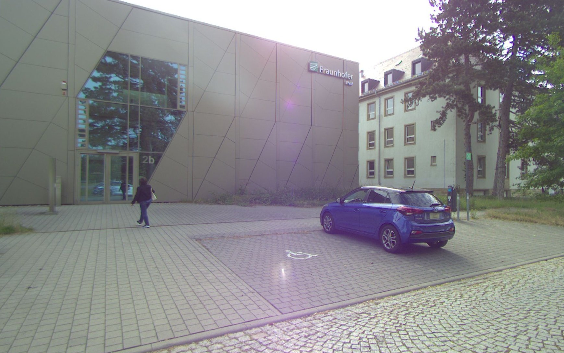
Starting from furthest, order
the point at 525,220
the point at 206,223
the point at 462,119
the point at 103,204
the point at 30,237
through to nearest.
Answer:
the point at 462,119
the point at 103,204
the point at 525,220
the point at 206,223
the point at 30,237

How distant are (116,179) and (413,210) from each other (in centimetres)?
1473

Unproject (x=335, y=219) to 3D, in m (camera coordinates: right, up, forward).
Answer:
(1.56, -1.18, 9.19)

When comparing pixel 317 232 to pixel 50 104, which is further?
pixel 50 104

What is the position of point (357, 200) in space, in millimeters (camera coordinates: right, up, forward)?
(2007, -622, 8399)

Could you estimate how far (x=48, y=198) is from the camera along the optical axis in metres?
12.2

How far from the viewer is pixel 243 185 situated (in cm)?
1934

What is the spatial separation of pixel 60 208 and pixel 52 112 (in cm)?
475

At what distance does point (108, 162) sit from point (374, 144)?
1179 inches

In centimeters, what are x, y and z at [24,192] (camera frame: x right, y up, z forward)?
(-1144, -69, 1467)

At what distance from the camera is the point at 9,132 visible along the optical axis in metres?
14.4

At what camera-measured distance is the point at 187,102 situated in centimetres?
1798

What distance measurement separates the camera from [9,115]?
14.5 meters

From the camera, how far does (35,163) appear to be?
14.9 metres

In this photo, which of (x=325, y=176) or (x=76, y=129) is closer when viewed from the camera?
(x=76, y=129)

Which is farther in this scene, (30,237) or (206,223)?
(206,223)

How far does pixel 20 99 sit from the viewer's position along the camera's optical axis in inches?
576

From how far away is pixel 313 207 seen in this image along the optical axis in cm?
1550

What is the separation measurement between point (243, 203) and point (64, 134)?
8.90 m

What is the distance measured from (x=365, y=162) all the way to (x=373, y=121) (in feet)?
16.4

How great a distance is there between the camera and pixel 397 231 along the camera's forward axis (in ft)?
23.4

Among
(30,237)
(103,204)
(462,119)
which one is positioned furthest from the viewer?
(462,119)

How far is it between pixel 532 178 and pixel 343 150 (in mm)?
11749
